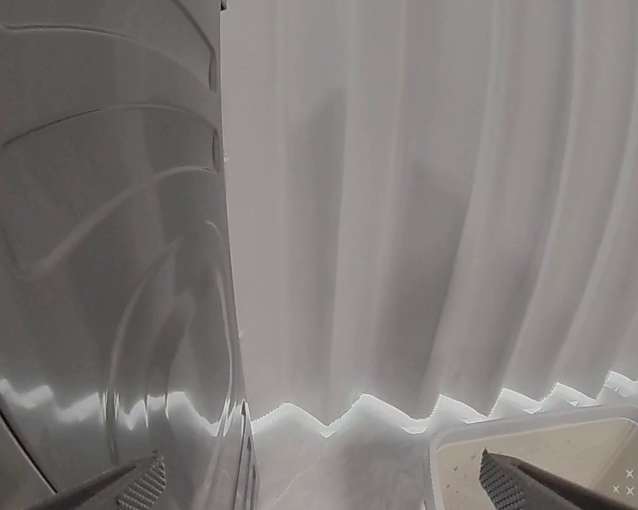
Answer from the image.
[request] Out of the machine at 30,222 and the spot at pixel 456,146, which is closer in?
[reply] the machine at 30,222
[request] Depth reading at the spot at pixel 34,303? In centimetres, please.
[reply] 9.1 cm
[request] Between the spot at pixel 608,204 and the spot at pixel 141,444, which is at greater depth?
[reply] the spot at pixel 608,204
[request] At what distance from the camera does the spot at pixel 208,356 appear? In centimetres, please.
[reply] 30.5 cm
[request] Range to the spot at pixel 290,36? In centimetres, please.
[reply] 52.1 cm
